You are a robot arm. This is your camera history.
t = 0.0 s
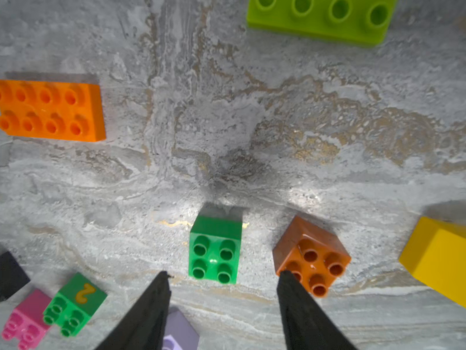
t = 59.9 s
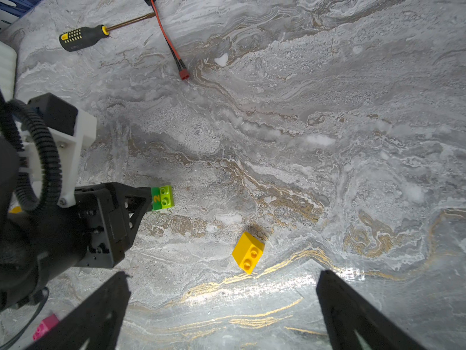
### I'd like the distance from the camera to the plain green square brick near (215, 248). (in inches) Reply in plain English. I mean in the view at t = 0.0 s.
The distance between the lens and the plain green square brick near (215, 248) is 5 inches.

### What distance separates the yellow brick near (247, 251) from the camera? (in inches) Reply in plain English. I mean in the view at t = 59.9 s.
The z-distance from the camera to the yellow brick near (247, 251) is 9 inches.

